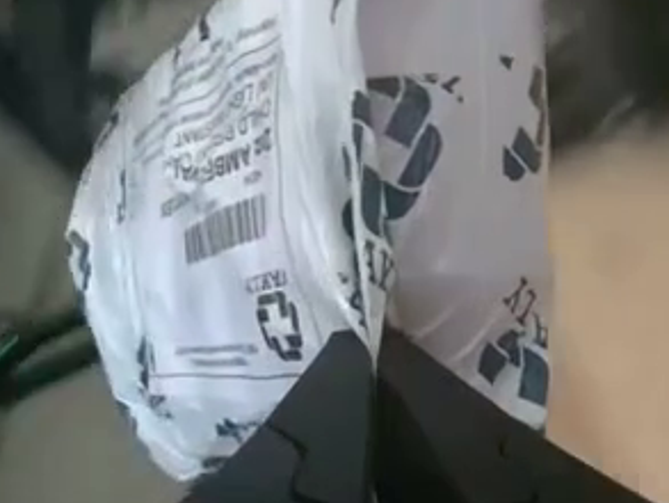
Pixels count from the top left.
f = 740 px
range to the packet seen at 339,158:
111 millimeters
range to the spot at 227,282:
132 millimeters
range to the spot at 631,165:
448 millimeters
